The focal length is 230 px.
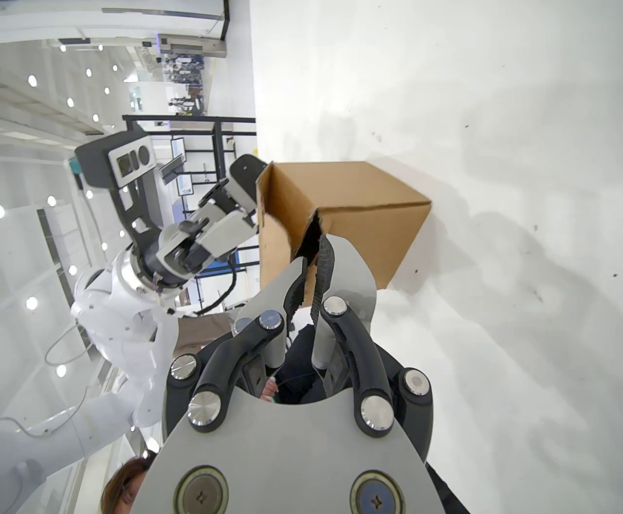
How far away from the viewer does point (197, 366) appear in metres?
0.072

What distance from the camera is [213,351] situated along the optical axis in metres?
0.076

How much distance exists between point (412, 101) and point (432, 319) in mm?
147

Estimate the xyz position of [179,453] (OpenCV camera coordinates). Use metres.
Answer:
(-0.026, 0.045, 0.051)

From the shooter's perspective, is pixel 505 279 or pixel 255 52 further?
pixel 255 52

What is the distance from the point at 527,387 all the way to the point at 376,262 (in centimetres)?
10.4

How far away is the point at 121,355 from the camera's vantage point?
311 mm

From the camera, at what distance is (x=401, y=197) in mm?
143

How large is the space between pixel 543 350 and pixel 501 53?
13.9 centimetres

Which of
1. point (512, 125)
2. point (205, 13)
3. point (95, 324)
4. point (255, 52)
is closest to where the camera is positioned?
point (512, 125)

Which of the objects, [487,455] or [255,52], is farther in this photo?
[255,52]

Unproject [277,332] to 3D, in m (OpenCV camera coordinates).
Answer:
(-0.007, 0.026, 0.078)

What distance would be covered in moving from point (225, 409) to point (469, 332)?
0.141 m

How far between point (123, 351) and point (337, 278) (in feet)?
1.137

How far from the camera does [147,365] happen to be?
0.346 metres

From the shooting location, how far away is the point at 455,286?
136mm

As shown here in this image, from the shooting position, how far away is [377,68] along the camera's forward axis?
167 mm

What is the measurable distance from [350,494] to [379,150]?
7.77 inches

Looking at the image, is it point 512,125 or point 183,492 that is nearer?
point 183,492

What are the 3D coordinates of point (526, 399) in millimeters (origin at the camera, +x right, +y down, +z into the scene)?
(116, 72, 105)

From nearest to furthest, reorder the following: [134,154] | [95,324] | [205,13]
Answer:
[134,154] → [95,324] → [205,13]

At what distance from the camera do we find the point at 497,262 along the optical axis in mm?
112

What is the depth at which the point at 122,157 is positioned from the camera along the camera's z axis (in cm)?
19.1
